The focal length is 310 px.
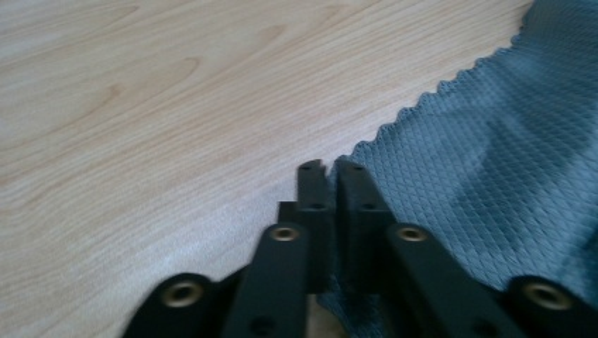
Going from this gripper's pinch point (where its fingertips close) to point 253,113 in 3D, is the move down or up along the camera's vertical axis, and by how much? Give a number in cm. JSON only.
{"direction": "up", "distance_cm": 3.2}

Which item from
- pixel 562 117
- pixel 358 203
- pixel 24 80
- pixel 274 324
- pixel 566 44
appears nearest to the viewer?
pixel 274 324

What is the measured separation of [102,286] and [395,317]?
98 millimetres

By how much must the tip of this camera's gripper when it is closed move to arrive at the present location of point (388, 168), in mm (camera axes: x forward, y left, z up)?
(-9, -20, 7)

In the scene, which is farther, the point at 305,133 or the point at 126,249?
the point at 305,133

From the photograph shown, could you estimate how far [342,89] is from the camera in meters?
0.145

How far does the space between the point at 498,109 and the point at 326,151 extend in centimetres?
7.0

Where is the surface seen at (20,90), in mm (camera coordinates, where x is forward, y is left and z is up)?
(152, 139, 39)

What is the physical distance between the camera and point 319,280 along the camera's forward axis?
77 millimetres

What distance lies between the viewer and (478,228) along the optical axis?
89mm

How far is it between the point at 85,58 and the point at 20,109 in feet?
0.131

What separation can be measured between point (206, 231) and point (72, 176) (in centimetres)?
6.5

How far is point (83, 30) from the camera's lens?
0.174 meters

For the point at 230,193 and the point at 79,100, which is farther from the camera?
the point at 79,100

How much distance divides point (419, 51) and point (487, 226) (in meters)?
0.102

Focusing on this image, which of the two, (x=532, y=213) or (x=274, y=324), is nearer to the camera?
(x=274, y=324)

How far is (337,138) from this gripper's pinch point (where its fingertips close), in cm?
2.8

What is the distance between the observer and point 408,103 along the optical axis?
0.458 feet

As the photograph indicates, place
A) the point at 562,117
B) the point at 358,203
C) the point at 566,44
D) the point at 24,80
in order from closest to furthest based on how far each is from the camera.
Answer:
the point at 358,203 → the point at 562,117 → the point at 566,44 → the point at 24,80

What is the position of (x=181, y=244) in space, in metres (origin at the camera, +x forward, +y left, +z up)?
(0.112, 0.043, -0.028)

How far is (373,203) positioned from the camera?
7.8cm

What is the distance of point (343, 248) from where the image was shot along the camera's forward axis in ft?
0.269

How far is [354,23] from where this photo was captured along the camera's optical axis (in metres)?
0.168

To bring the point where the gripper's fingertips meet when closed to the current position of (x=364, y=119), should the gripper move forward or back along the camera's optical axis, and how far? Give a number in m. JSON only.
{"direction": "forward", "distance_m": 0.024}

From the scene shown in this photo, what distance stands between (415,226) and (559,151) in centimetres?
6.3

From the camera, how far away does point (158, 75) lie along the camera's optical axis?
0.154 m

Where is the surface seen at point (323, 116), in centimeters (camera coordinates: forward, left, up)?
(13.8, -1.2, 2.4)
